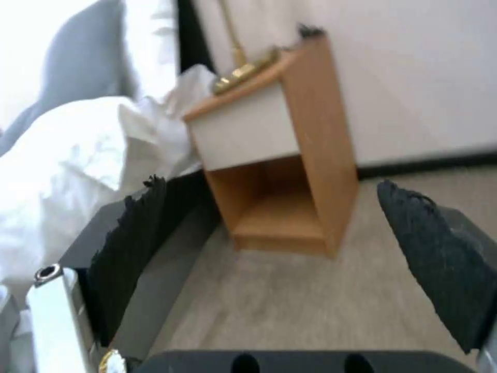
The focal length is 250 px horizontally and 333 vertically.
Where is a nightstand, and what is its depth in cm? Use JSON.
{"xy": [272, 140], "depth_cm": 67.7}
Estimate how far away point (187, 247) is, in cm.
102.9
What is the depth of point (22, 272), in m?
0.523
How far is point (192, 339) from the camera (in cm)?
77.3
